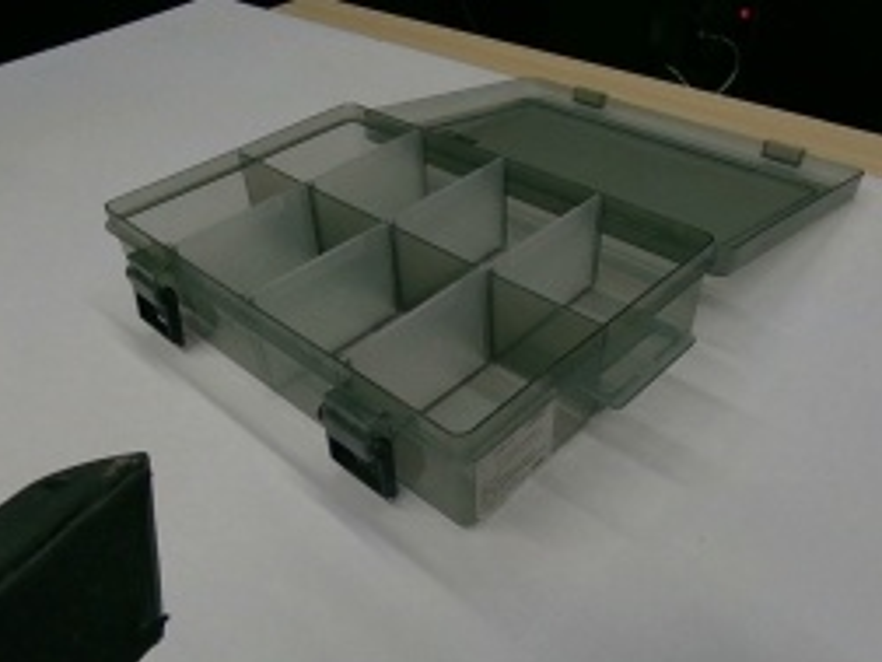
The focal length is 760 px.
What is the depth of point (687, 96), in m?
0.477
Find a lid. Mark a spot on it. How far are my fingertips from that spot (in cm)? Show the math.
Where the fingertips would meet: at (510, 464), depth ≈ 11.2 cm
Lid: at (743, 187), depth ≈ 35.5 cm
Forward = object depth − fingertip depth = 35.5 − 11.2 = 24.3 cm
Right of the fingertips ≈ 12.8 cm
Down from the fingertips ≈ -11.5 cm
Distance = √(forward² + right² + down²) = √(24.3² + 12.8² + (-11.5)²) = 29.8 cm
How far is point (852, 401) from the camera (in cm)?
25.7
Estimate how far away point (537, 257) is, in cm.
27.2
